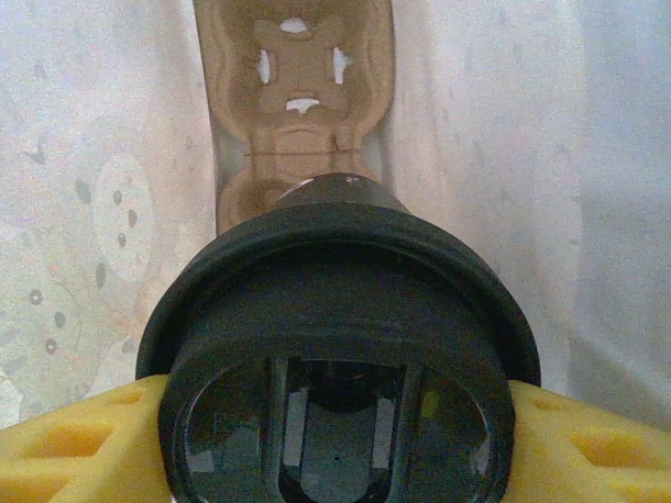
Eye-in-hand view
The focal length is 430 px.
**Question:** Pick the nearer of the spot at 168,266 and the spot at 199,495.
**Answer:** the spot at 199,495

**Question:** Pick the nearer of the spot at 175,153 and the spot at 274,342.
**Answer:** the spot at 274,342

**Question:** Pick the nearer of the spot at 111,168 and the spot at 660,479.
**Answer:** the spot at 660,479

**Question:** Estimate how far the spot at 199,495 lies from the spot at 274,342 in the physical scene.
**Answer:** 37 millimeters

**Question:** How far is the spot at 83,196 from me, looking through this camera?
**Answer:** 144 millimeters

